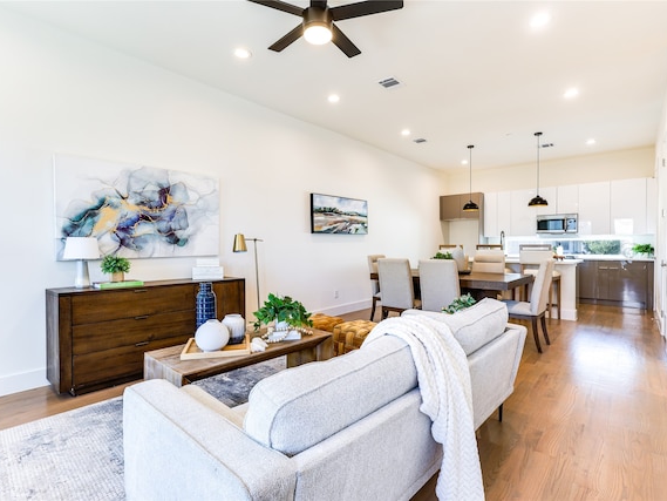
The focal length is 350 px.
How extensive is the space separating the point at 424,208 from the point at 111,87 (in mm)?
6144

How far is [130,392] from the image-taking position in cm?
126

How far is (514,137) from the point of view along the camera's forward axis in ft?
18.9

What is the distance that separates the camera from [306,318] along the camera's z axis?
257 centimetres

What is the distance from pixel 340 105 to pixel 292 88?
723 millimetres

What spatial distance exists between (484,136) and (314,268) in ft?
11.6

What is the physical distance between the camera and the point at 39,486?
1.69 m

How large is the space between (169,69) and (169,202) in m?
1.36

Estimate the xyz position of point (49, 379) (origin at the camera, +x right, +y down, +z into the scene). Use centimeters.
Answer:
(-226, 103, 286)

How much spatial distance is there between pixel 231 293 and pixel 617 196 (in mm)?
6864

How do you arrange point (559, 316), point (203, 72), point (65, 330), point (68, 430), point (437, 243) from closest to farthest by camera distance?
point (68, 430) < point (65, 330) < point (203, 72) < point (559, 316) < point (437, 243)

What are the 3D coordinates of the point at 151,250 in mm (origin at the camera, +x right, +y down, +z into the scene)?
(-1780, -1, 3491)

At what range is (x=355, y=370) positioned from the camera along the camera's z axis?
1.06m

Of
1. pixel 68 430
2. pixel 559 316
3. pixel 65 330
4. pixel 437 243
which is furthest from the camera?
pixel 437 243

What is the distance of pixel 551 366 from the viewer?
317 cm

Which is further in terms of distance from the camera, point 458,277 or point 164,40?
point 458,277

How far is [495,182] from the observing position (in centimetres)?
802

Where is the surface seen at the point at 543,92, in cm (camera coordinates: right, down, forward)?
(244, -184, 402)

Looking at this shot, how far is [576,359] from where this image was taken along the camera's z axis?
333 cm

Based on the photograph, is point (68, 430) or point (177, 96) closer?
point (68, 430)

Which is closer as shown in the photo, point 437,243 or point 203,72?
point 203,72

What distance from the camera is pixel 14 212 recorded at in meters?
2.78

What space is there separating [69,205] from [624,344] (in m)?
5.64
